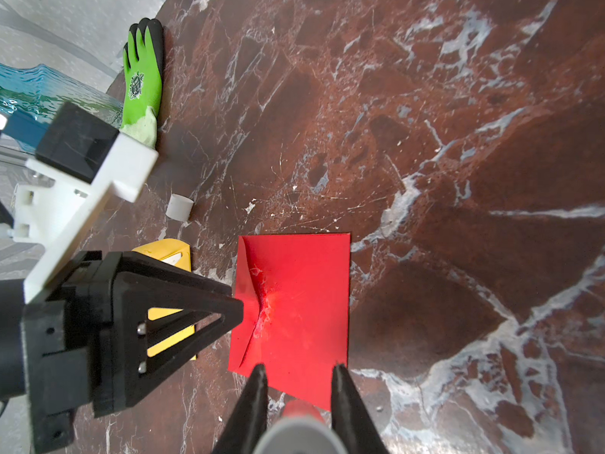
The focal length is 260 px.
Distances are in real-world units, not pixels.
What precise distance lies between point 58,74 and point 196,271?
376mm

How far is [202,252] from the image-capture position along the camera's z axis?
27.3 cm

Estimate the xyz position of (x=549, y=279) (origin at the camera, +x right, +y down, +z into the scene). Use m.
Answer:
(0.114, 0.023, 0.121)

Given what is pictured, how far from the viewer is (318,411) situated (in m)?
0.072

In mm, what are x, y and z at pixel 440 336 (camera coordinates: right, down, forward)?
(76, 56, 142)

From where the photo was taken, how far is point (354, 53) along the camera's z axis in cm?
19.8

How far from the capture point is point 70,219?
127 millimetres

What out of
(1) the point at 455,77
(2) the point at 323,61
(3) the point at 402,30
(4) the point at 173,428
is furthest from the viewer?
(4) the point at 173,428

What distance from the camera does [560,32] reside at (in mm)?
132

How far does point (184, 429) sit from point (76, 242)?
0.712ft

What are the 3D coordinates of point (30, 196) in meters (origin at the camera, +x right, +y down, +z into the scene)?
(-0.157, -0.017, 0.144)

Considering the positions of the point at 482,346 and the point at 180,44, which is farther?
the point at 180,44

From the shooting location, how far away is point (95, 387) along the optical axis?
0.125 meters

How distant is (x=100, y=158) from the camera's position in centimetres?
13.1

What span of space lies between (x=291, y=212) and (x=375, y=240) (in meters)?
0.074

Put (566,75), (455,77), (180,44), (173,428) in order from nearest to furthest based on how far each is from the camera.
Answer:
(566,75) → (455,77) → (173,428) → (180,44)

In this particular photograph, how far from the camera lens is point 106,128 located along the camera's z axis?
131mm

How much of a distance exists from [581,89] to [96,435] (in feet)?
1.943

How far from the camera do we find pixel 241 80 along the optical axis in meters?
0.274

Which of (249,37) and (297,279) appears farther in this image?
(249,37)

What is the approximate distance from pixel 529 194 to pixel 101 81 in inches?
29.43

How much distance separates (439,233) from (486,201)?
0.090 feet

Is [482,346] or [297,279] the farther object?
[297,279]
